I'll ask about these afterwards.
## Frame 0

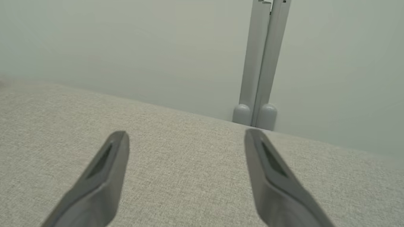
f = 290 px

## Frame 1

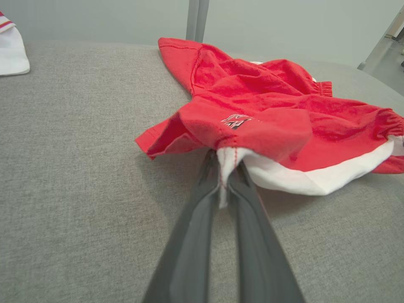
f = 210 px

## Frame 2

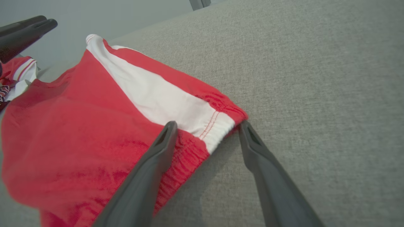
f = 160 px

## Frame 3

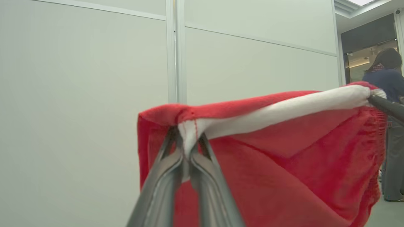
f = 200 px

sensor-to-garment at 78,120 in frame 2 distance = 155 mm
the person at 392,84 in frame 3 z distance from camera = 2162 mm
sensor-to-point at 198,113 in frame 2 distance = 116 mm
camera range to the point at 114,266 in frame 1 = 130 mm
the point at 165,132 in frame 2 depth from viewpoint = 95 mm
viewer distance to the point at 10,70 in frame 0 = 813 mm
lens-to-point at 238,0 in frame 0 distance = 565 mm
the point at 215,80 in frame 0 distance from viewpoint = 654 mm
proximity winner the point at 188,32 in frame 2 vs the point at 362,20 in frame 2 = The point at 362,20 in frame 2
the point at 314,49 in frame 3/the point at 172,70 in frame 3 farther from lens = The point at 314,49 in frame 3
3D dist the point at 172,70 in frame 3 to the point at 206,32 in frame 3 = 217 mm
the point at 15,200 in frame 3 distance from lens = 452 mm
